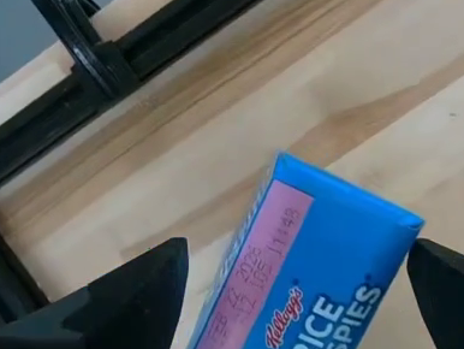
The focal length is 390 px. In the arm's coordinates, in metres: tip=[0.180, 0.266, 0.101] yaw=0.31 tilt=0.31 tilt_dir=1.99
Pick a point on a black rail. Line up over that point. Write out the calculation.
Black rail: at (122, 59)
Spot straight below the gripper: (303, 257)
Gap right in the picture ~ -0.083 m
Gap up in the picture ~ 0.078 m
Picture right, in the arm's axes = (cos(yaw), sin(yaw)) = (cos(0.31), sin(0.31)) = (0.952, 0.305)
Picture up, in the arm's axes = (-sin(yaw), cos(yaw)) = (-0.305, 0.952)
Move = gap right * picture right + gap up * picture up = -0.083 * (0.952, 0.305) + 0.078 * (-0.305, 0.952) = (-0.103, 0.049) m
Target = tip + move = (0.180, 0.266) + (-0.103, 0.049) = (0.077, 0.315) m
Distance to move = sqrt((-0.103)**2 + 0.049**2) = 0.114 m
Lined up before the move (within 0.02 m)? 0.114 >= 0.02, so no
